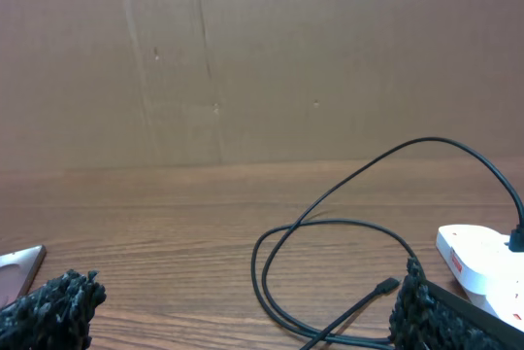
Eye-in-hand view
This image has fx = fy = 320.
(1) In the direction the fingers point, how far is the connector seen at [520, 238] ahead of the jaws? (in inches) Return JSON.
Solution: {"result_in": 5.7}
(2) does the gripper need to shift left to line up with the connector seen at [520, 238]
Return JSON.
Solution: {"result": false}
